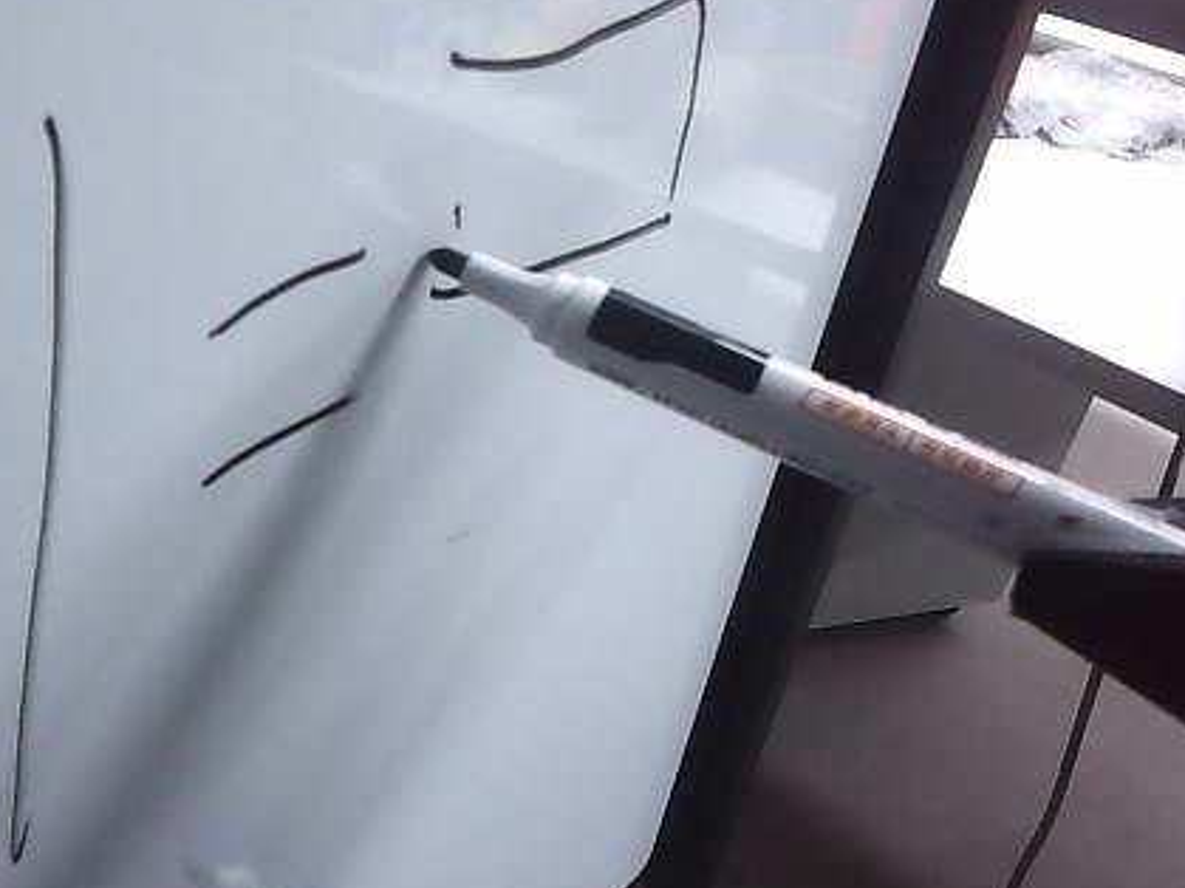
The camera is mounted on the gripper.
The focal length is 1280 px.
Compare the depth of the marker pen and the whiteboard. Which is farther?
The whiteboard
Please, the length of the marker pen?
11.8 cm
how wide the marker pen is?
1.4 cm
